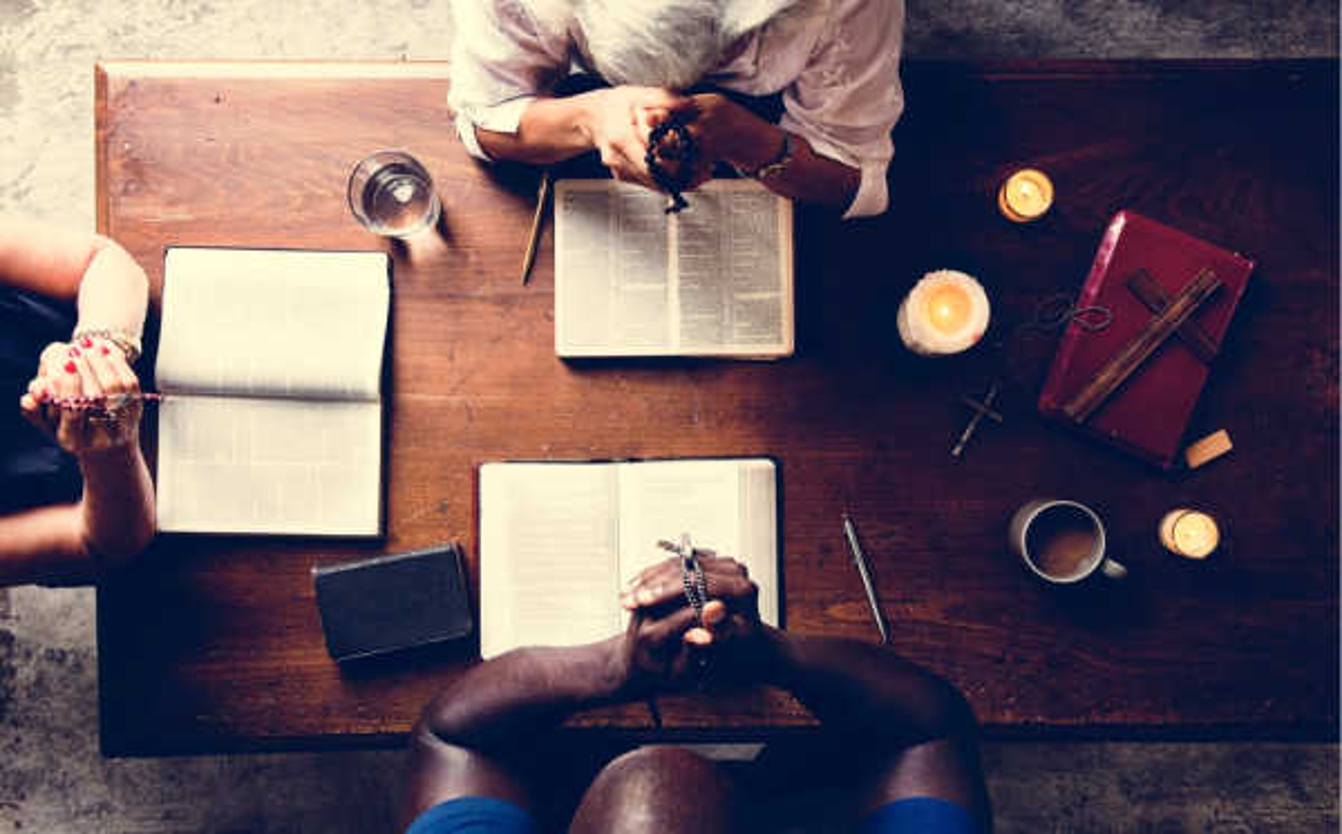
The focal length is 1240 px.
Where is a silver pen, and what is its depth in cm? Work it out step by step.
Pixel: (864, 577)
Endpoints: (844, 515), (886, 642)
Apparent size = sqrt((886 - 844)**2 + (642 - 515)**2) = 134 px
True size ~ 14.1 cm
Distance from the camera = focal length * true size / apparent size = 1240 * 14.1 / 134 = 130.5 cm
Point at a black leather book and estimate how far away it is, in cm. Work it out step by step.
Pixel: (394, 602)
Endpoints: (323, 615), (466, 589)
Apparent size = sqrt((466 - 323)**2 + (615 - 589)**2) = 145 px
True size ~ 15.0 cm
Distance from the camera = focal length * true size / apparent size = 1240 * 15.0 / 145 = 128.3 cm
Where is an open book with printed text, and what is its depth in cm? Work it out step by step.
Pixel: (609, 539)
Endpoints: (479, 573), (777, 497)
Apparent size = sqrt((777 - 479)**2 + (573 - 497)**2) = 308 px
True size ~ 31.8 cm
Distance from the camera = focal length * true size / apparent size = 1240 * 31.8 / 308 = 128.0 cm
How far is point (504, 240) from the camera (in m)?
1.32
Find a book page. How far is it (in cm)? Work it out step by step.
Pixel: (273, 323)
Endpoints: (164, 323), (385, 323)
Apparent size = 385 - 164 = 221 px
True size ~ 23.0 cm
Distance from the camera = focal length * true size / apparent size = 1240 * 23.0 / 221 = 129.0 cm
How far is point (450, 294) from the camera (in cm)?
131.5
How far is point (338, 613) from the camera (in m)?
1.28
